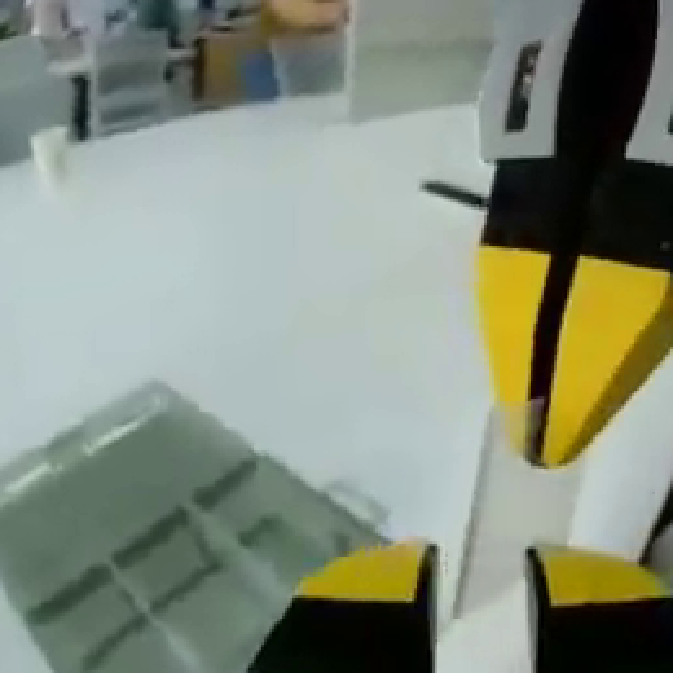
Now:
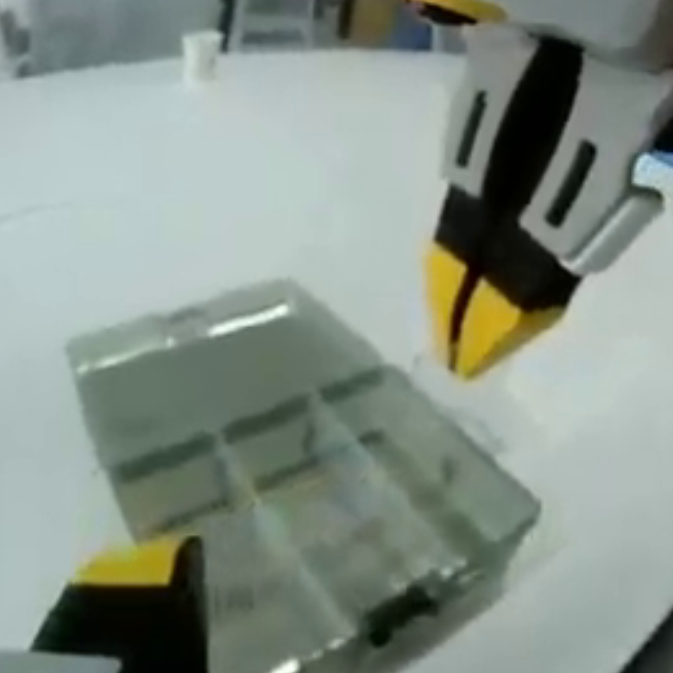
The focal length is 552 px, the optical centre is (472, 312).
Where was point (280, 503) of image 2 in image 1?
[180, 619]
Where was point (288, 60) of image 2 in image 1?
[136, 141]
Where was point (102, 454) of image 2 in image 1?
[14, 600]
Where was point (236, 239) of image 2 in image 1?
[105, 345]
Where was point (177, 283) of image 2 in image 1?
[56, 405]
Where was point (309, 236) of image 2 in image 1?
[173, 327]
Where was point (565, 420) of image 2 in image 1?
[455, 462]
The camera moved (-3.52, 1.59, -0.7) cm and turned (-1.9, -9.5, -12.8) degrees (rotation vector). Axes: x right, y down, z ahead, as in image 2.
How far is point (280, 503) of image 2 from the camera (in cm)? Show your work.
In image 1: (180, 619)
Lens distortion: too large to triangulate
Depth: about 21.4 cm
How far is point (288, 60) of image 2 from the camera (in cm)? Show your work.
In image 1: (136, 141)
Lens distortion: too large to triangulate
Depth: about 100.3 cm
